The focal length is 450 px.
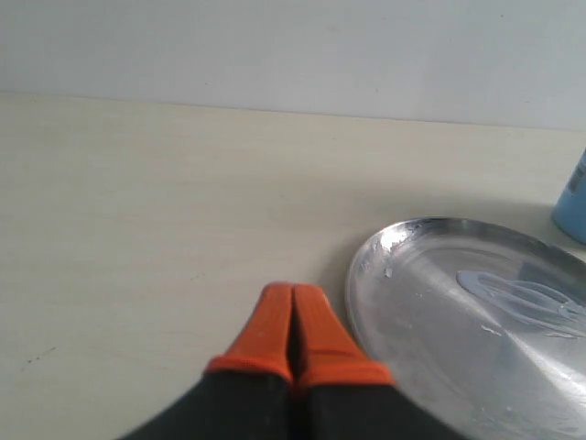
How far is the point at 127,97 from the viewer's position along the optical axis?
2.094 feet

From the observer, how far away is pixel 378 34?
2.036ft

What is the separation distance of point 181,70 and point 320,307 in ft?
1.900

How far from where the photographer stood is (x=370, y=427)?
0.203ft

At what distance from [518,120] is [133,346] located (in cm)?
66.9

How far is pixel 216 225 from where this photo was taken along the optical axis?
43.2cm

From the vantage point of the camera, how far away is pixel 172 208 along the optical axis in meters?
0.447

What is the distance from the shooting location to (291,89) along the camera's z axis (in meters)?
0.656

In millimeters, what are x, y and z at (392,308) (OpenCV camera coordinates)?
(80, 86, 357)

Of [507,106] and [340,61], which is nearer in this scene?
[340,61]

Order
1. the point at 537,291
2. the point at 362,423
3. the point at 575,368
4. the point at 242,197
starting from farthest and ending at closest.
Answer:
1. the point at 242,197
2. the point at 537,291
3. the point at 575,368
4. the point at 362,423

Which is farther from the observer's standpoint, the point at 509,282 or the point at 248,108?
the point at 248,108

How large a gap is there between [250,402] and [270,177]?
456 mm

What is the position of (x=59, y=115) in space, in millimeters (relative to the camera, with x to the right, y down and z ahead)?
(-297, -109, 583)

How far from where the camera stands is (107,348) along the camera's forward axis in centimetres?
30.9

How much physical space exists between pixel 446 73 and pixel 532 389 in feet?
1.565

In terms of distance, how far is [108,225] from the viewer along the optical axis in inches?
16.31

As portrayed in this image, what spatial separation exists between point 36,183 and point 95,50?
0.227 m

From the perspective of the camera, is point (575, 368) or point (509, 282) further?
point (509, 282)

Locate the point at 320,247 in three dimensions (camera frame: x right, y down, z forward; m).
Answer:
(0.028, 0.044, 0.424)

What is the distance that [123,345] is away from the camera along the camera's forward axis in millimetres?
312

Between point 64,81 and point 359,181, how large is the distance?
0.419m

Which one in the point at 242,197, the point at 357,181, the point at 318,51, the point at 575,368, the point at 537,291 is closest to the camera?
the point at 575,368
